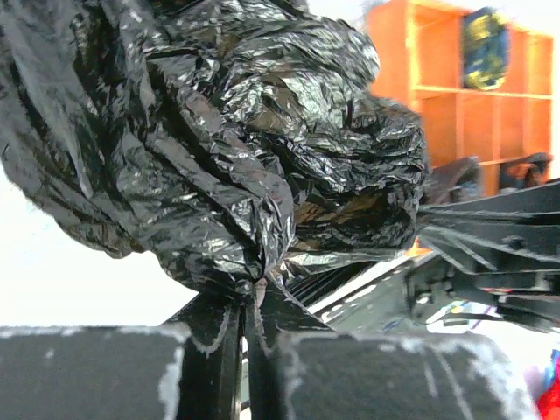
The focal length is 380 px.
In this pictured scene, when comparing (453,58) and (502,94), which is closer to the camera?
(453,58)

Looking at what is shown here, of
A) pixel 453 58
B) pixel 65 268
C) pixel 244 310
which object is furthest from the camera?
pixel 453 58

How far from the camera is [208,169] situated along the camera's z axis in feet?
0.397

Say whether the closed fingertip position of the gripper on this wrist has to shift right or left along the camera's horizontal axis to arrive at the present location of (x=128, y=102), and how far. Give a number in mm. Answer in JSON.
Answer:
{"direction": "left", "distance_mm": 37}

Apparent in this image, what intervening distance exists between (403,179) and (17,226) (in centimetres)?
23.3

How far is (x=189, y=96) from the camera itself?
12.5 cm

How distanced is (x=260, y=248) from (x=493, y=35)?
44.5 cm

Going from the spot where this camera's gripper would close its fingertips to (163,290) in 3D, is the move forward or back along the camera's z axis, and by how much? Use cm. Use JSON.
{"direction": "forward", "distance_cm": 14.4}

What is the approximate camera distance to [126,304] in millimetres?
276

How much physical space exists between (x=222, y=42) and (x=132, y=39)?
0.033 m

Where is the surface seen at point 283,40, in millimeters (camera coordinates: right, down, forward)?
(1, -67, 149)

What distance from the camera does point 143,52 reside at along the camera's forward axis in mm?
125

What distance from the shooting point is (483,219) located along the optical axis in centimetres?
24.7

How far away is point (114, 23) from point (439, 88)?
1.207 ft

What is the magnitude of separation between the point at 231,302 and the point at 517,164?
1.684 feet

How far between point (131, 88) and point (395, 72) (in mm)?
332

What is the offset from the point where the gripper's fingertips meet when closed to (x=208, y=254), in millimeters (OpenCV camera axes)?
(-6, -6, -42)

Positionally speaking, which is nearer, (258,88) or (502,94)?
(258,88)

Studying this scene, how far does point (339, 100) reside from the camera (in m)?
0.160

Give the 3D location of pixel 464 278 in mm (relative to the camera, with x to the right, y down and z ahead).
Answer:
(232, 87, 496)

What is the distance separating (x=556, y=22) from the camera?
24.04 inches

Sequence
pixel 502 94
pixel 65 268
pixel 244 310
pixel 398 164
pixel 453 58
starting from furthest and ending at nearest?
pixel 502 94 > pixel 453 58 > pixel 65 268 > pixel 398 164 > pixel 244 310

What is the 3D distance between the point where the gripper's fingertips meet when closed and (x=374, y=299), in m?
0.330

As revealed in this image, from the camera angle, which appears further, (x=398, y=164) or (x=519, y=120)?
(x=519, y=120)

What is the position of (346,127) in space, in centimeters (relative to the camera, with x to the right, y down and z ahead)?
(2.8, -3.5, 16.3)

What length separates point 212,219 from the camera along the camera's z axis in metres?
0.114

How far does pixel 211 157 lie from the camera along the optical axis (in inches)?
4.73
